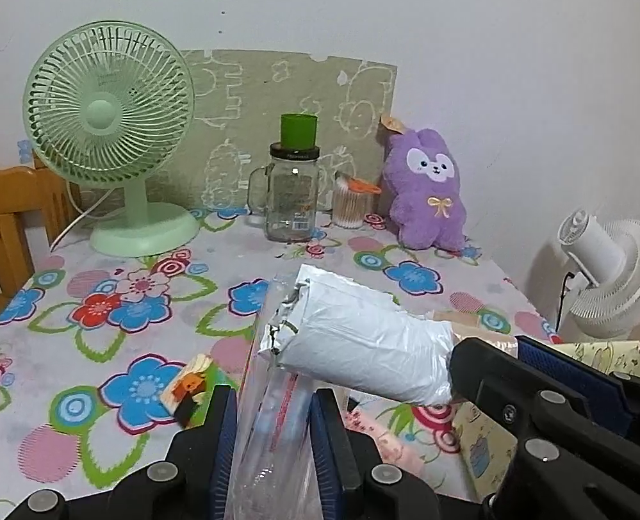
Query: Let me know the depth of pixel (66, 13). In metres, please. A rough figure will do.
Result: roughly 0.46 metres
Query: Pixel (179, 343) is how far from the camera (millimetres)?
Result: roughly 362 millimetres
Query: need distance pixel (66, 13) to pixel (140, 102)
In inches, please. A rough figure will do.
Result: roughly 13 inches
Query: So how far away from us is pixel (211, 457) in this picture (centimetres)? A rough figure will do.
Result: roughly 8 centimetres
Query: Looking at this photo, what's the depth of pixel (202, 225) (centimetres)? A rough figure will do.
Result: roughly 61 centimetres
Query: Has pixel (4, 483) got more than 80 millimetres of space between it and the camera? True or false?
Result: true
